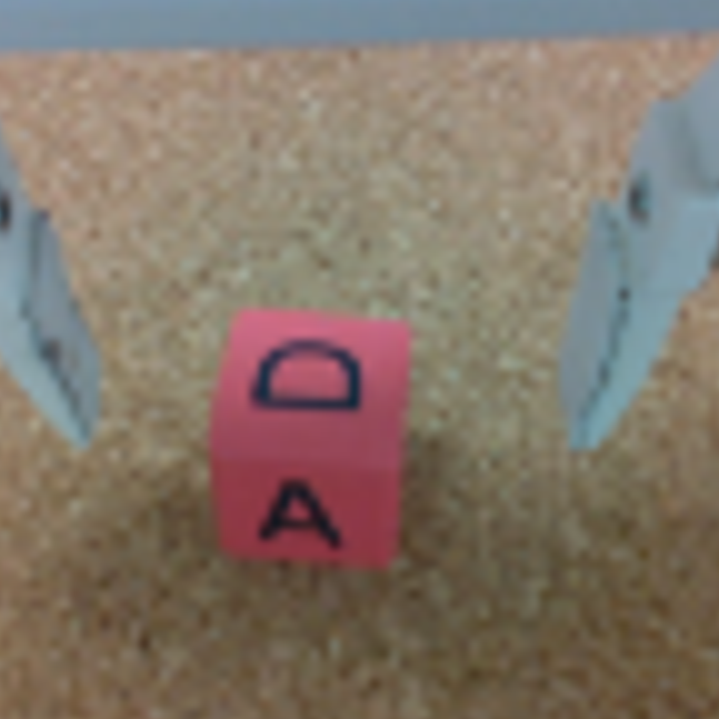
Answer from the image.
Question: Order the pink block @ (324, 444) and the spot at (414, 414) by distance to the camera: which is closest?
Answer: pink block @ (324, 444)

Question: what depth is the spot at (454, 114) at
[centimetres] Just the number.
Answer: 30.4

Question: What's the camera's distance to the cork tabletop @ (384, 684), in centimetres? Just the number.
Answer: 19.3

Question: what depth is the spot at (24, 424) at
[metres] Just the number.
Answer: 0.229

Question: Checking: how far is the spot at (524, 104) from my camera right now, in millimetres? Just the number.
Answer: 307

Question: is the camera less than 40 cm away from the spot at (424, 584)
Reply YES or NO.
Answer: YES

